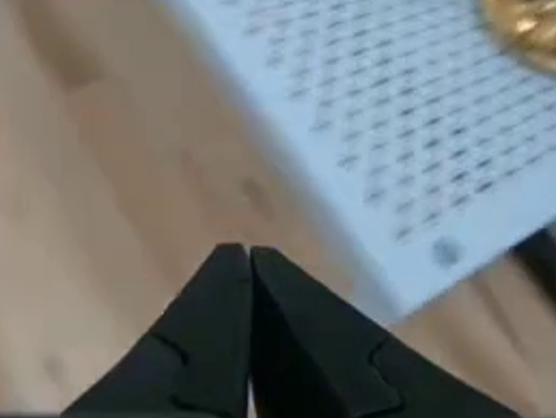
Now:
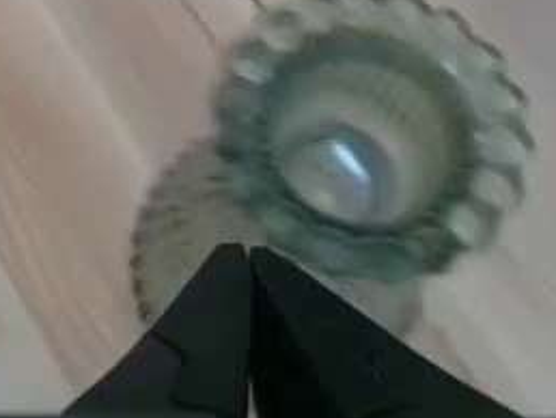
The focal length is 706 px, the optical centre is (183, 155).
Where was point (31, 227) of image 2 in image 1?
out of view
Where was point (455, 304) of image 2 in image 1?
out of view
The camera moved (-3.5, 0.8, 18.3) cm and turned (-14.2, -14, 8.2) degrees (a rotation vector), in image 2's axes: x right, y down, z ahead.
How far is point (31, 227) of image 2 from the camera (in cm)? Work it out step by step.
Match in image 1: out of view, so can't triangulate
Depth: about 17.5 cm
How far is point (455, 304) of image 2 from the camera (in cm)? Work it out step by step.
Match in image 1: out of view, so can't triangulate
Depth: about 16.5 cm
